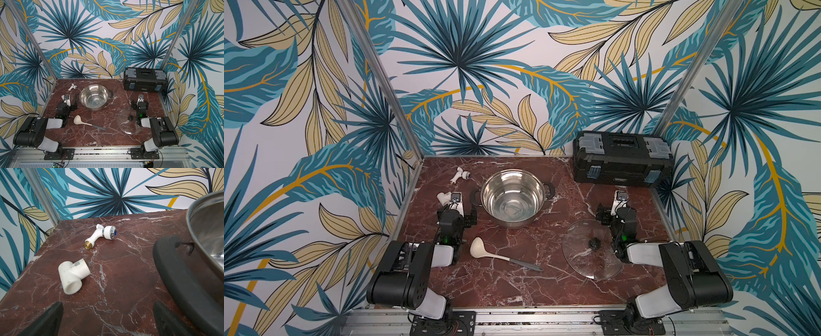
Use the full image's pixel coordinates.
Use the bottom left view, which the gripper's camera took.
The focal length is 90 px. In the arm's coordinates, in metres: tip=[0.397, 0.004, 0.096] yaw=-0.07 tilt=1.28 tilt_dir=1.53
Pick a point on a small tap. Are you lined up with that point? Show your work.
Small tap: at (101, 234)
Spot straight below the gripper: (112, 324)
Offset right in the image ≈ -0.025 m
Offset up in the image ≈ 0.207 m
Image right, in the arm's axes = (cos(yaw), sin(yaw)) = (cos(-0.07), sin(-0.07)) = (0.998, -0.070)
Image up, in the arm's axes = (-sin(yaw), cos(yaw)) = (0.070, 0.998)
Move = offset right × image right + offset up × image up = -0.025 × (0.998, -0.070) + 0.207 × (0.070, 0.998) = (-0.010, 0.208) m
New position = tip + move = (0.397, 0.004) + (-0.010, 0.208) = (0.387, 0.212) m
Length of the move = √((-0.010)² + 0.208²) = 0.208 m
Lined up (within 0.02 m)? 0.208 ≥ 0.02, so no
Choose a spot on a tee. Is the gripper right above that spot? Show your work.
Tee: at (74, 276)
Spot straight below the gripper: (112, 324)
Offset right in the image ≈ -0.071 m
Offset up in the image ≈ 0.069 m
Image right, in the arm's axes = (cos(yaw), sin(yaw)) = (cos(-0.07), sin(-0.07)) = (0.998, -0.070)
Image up, in the arm's axes = (-sin(yaw), cos(yaw)) = (0.070, 0.998)
Move = offset right × image right + offset up × image up = -0.071 × (0.998, -0.070) + 0.069 × (0.070, 0.998) = (-0.066, 0.074) m
New position = tip + move = (0.397, 0.004) + (-0.066, 0.074) = (0.331, 0.078) m
Length of the move = √((-0.066)² + 0.074²) = 0.099 m
Lined up (within 0.02 m)? 0.099 ≥ 0.02, so no
